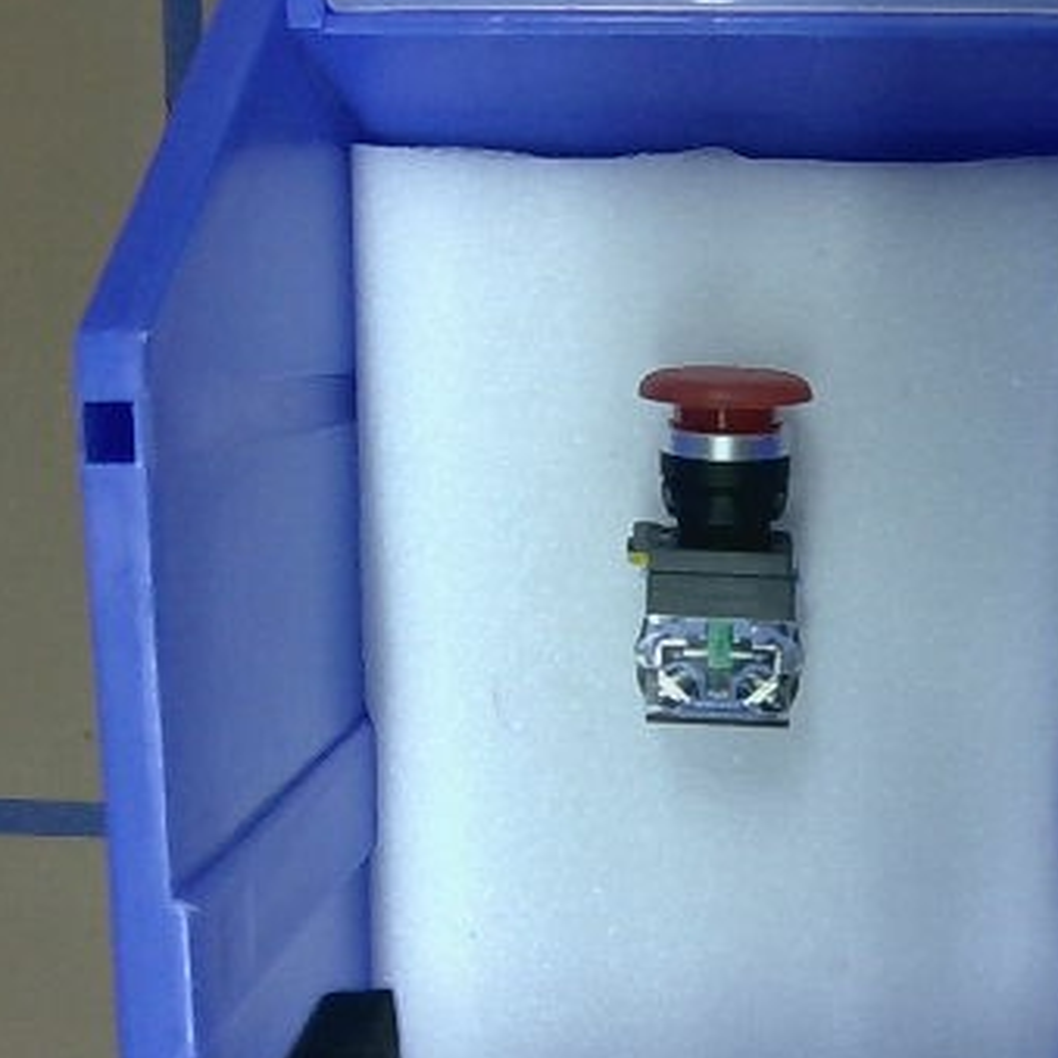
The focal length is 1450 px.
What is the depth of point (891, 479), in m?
0.342
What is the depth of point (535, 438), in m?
0.343
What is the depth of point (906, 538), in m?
0.343
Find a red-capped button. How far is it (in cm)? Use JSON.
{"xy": [716, 401], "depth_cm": 30.8}
